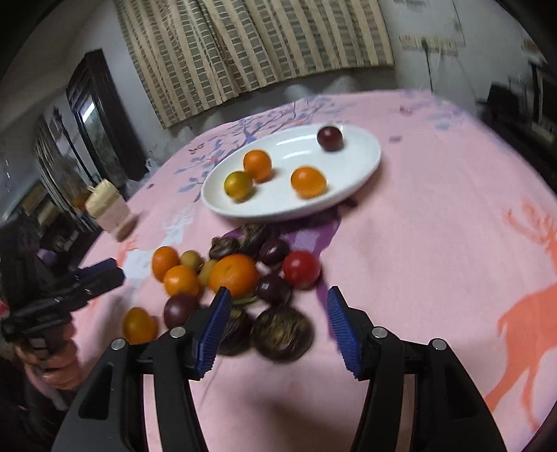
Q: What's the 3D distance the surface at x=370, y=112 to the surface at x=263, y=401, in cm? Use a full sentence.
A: Measured in 3D, the distance from the surface at x=370, y=112 to the surface at x=263, y=401 is 55.8 centimetres.
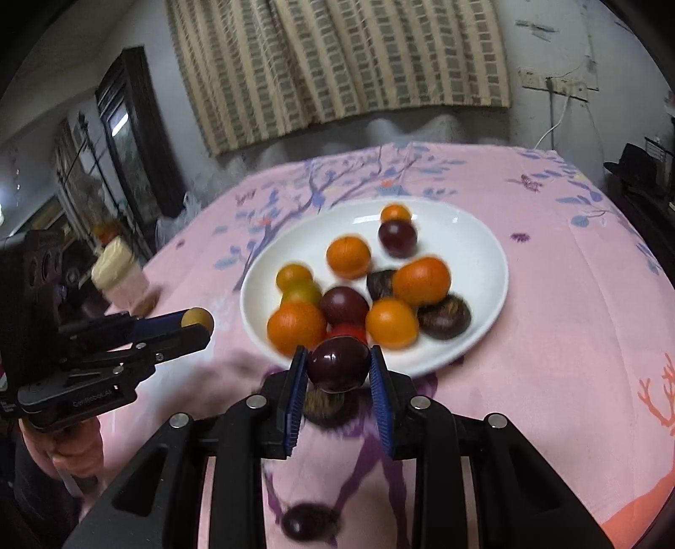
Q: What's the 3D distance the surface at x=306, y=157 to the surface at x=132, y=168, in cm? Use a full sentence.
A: Measured in 3D, the distance from the surface at x=306, y=157 to the surface at x=132, y=168 is 121.6 centimetres.
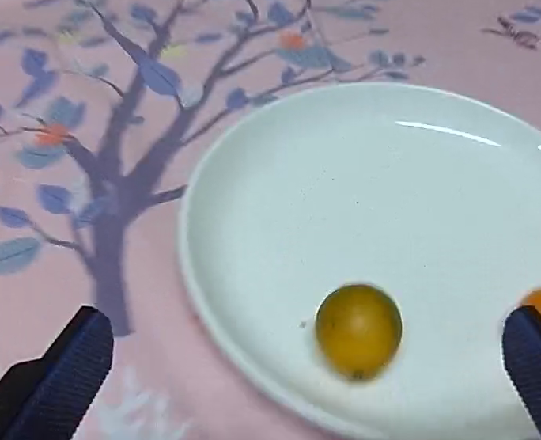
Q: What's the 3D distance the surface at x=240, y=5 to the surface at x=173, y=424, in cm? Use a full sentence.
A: Measured in 3D, the distance from the surface at x=240, y=5 to the surface at x=173, y=424 is 42.0 centimetres.
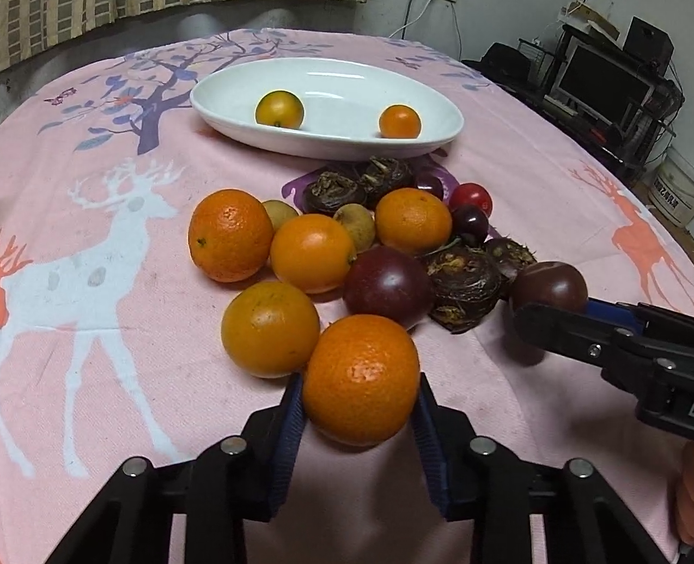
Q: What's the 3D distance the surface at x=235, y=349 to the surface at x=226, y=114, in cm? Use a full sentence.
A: Measured in 3D, the distance from the surface at x=235, y=349 to the surface at x=226, y=114 is 25.0 centimetres.
